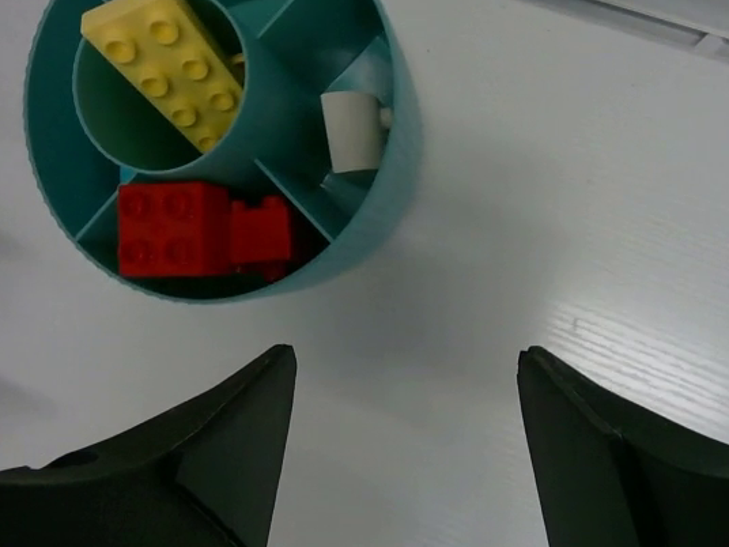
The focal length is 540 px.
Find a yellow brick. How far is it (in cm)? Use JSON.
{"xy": [163, 51], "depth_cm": 17.5}
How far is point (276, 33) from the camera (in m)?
0.194
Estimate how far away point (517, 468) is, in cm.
27.1
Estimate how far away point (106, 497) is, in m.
0.056
